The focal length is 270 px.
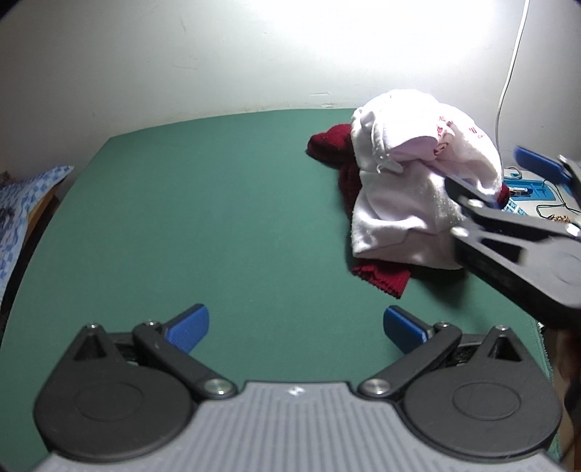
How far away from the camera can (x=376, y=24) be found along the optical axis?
1.318 ft

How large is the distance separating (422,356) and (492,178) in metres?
0.228

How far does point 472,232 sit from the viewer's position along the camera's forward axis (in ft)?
0.425

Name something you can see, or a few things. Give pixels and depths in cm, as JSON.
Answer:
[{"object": "green table", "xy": [218, 218], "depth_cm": 35.1}, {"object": "white garment", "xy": [407, 203], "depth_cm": 25.9}, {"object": "blue power strip", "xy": [523, 191], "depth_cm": 59.3}]

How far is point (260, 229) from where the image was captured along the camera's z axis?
1.110 ft

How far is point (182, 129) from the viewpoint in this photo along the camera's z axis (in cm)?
52.6

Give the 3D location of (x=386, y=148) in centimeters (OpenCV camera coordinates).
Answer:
(8.3, -9.0, 24.0)

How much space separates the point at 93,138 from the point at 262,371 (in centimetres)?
73.8

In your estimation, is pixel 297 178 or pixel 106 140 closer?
pixel 297 178

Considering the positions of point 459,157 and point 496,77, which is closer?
point 459,157

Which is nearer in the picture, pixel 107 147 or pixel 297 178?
pixel 297 178

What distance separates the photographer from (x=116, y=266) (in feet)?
0.997

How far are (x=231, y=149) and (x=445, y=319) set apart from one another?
427 mm

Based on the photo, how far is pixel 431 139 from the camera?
220 mm

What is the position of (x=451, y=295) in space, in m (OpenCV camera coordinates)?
(0.174, 0.060, 0.273)

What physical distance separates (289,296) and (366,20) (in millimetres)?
534

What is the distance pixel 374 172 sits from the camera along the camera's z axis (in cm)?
27.9

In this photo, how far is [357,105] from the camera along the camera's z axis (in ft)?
1.828
